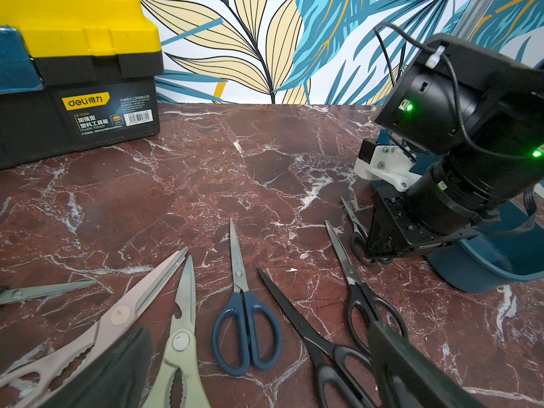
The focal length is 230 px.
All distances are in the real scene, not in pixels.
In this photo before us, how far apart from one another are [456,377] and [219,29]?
620mm

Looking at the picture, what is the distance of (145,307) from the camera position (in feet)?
0.720

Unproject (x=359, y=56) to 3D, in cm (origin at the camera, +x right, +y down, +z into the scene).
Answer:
(23.3, -37.0, 62.6)

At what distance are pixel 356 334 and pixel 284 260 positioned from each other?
0.349 feet

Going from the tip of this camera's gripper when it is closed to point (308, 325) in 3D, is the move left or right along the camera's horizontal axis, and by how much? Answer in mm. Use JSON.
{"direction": "right", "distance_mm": 43}

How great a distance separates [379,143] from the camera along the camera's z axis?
301 mm

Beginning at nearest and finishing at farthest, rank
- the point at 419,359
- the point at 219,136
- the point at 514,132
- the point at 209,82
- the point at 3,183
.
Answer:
1. the point at 419,359
2. the point at 514,132
3. the point at 3,183
4. the point at 219,136
5. the point at 209,82

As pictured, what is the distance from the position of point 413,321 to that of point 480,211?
5.74 inches

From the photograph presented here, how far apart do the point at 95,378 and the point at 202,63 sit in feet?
1.792

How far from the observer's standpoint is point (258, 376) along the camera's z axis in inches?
8.26

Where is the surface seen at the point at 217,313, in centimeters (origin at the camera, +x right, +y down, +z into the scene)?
(-5.7, 10.7, 23.6)

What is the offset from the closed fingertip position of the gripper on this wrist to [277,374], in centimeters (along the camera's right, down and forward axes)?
(1.0, 9.9, 11.9)

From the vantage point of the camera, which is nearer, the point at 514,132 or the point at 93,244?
the point at 514,132

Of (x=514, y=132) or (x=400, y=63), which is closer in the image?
(x=514, y=132)

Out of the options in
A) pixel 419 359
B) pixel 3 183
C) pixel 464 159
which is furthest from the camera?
pixel 3 183

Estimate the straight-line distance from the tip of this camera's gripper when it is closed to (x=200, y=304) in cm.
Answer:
16.5

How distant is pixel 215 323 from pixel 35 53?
1.075 ft

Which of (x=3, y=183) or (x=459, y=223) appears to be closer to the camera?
(x=459, y=223)

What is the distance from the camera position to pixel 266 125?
0.501 meters

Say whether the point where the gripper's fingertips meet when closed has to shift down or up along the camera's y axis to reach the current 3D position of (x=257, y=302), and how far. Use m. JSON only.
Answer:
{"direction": "down", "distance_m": 0.048}

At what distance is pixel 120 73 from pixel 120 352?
0.347 metres

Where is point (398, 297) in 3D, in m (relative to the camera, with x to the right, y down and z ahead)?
(0.157, 0.109, 0.296)

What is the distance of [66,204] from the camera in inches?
10.78

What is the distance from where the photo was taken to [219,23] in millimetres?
450

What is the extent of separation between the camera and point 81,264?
0.766 ft

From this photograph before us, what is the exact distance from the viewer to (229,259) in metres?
0.277

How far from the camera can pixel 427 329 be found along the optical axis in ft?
0.909
